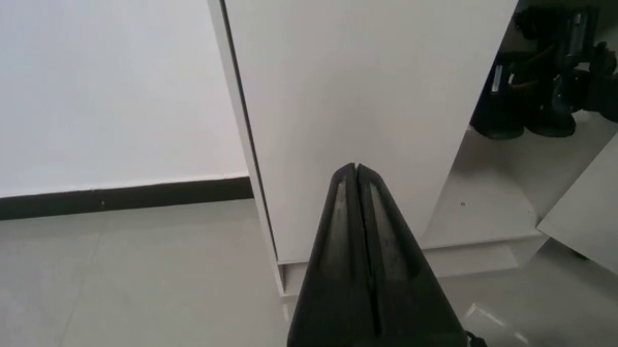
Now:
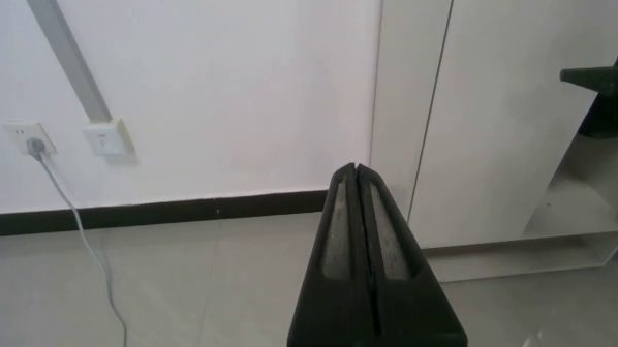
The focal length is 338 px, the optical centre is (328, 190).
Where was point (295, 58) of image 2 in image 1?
[129, 18]
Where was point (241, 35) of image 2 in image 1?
out of view
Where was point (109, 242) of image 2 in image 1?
out of view
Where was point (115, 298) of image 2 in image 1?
out of view
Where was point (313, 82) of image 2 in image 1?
[164, 50]
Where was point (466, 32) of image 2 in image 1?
out of view
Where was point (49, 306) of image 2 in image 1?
out of view
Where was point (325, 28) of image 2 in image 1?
out of view
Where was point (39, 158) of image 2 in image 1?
out of view
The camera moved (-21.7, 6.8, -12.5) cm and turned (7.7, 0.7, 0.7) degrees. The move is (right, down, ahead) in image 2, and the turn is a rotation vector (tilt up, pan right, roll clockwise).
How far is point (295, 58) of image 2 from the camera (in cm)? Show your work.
Match in image 1: (129, 18)
Lens distortion: small
With the camera's turn undone = (129, 18) rotated by (-7.7, -0.7, -0.7) degrees = (133, 73)
Parallax in x = 133 - 295 = -162 px
Pixels from centre = 133 - 328 = -195 px
Depth = (focal length * move right - pixels from centre * move ahead) / parallax = (338 * (-21.7) - (-195) * (-12.5)) / (-162) = (-7334.6 - 2437.5) / (-162) = -9772.1 / (-162) = 60.3 cm
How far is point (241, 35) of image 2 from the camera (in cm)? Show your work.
Match in image 1: out of view, so can't triangulate
Estimated depth ~ 56.7 cm
